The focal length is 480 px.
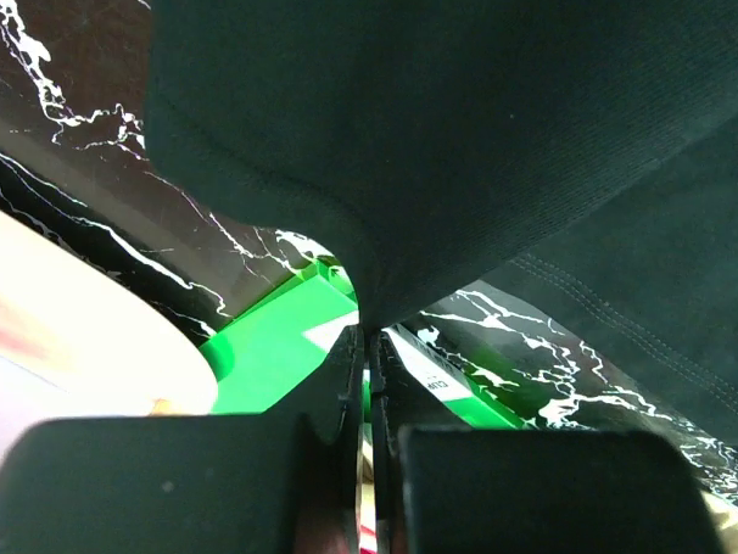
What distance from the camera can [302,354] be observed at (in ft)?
0.85

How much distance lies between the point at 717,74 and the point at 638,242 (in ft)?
0.21

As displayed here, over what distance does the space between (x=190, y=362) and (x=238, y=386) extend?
54 mm

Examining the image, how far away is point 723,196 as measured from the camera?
0.13 m

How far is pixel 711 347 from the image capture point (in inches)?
6.45

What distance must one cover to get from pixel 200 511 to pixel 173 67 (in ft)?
0.50

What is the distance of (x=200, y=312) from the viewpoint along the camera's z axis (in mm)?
274

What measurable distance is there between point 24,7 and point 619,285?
220 mm

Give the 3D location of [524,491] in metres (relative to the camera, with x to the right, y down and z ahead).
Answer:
(0.011, 0.016, 0.034)

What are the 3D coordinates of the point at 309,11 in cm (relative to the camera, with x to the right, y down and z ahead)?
(-1.6, -7.1, 12.6)

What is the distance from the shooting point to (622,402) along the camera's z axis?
0.22m

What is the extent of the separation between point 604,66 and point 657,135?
20 mm

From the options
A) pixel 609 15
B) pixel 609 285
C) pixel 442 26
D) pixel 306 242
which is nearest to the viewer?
pixel 609 15

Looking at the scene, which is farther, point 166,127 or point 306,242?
point 306,242

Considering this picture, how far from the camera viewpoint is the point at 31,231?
0.24 metres

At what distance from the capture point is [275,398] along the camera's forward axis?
8.9 cm

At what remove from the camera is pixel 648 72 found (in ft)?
0.32

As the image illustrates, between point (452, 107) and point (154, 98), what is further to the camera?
point (154, 98)

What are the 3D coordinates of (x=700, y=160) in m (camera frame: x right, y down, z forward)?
(0.089, -0.031, 0.125)

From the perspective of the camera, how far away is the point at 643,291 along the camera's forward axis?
158 millimetres

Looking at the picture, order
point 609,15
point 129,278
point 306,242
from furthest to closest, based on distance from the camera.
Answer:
point 129,278 > point 306,242 > point 609,15

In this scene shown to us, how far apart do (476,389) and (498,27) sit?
0.17 m

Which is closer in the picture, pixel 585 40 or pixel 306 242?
pixel 585 40
